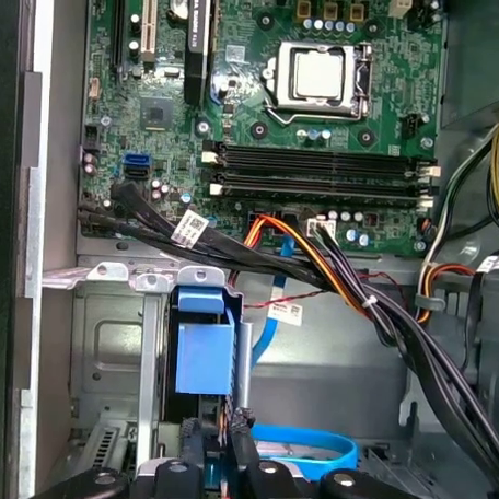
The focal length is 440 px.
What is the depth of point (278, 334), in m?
0.321
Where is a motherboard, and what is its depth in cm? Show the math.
Pixel: (290, 109)
Edge pixels: (86, 119), (436, 128)
Size in the image = √((436 - 86)² + (128 - 119)²) = 350 px
True size ≈ 24.2 cm
Distance from the camera = focal length × true size / size in the image = 440 × 24.2 / 350 = 30.4 cm
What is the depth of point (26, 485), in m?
0.151
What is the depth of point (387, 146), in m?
0.299
